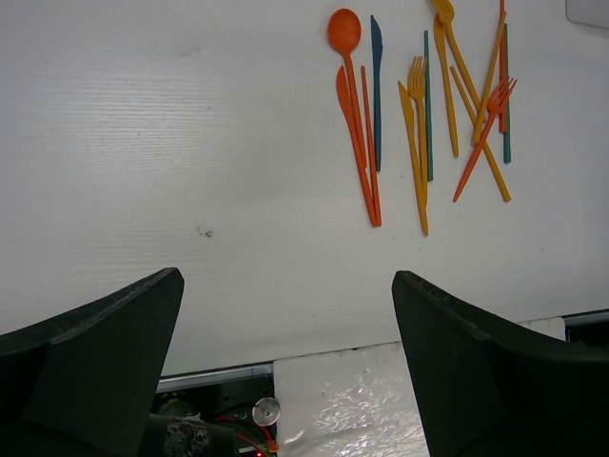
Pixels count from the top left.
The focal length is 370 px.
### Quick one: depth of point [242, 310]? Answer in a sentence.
The estimated depth of point [242, 310] from the camera is 0.385 m.

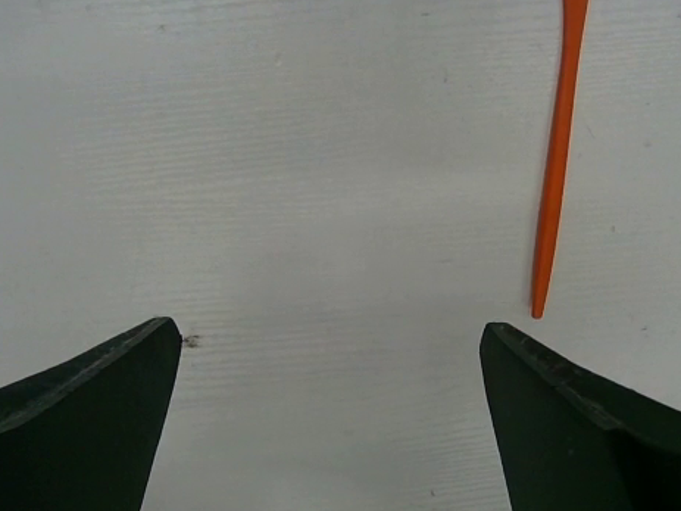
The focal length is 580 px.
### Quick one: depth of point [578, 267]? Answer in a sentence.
The estimated depth of point [578, 267] from the camera is 0.259 m.

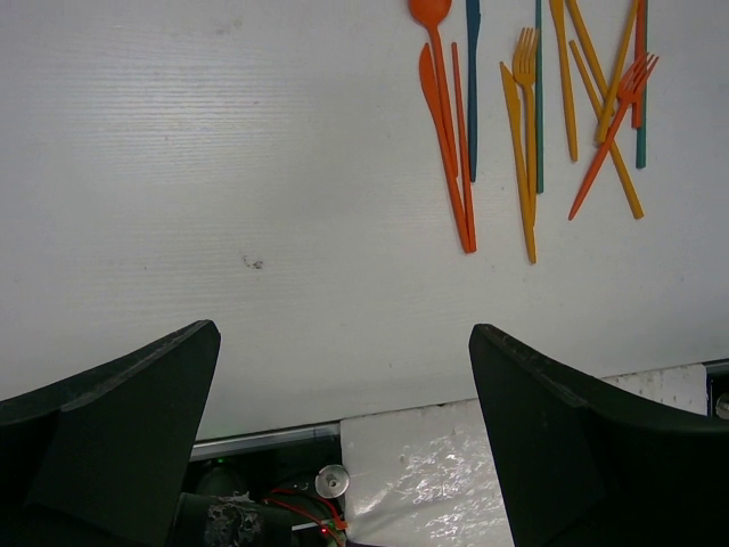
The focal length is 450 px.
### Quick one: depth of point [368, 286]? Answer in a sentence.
The estimated depth of point [368, 286] from the camera is 0.382 m.

